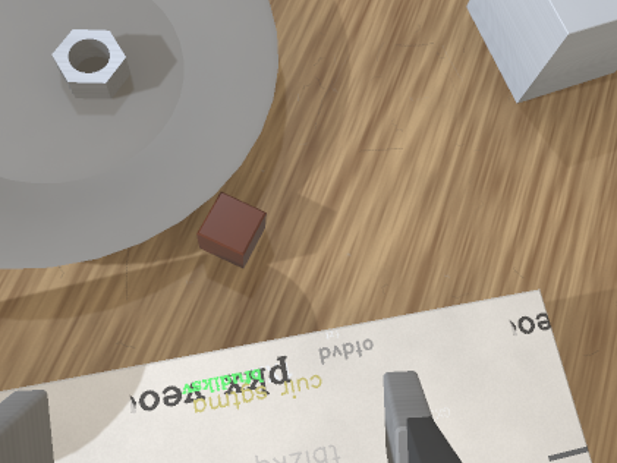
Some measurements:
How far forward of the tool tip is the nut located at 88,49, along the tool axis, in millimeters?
It's 180 mm.
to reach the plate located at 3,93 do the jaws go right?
no
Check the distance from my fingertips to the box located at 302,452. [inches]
It's 4.0 in.
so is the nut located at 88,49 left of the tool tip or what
yes
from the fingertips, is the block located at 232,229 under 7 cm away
no
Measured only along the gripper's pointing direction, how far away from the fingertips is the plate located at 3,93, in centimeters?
Approx. 17.2 cm.
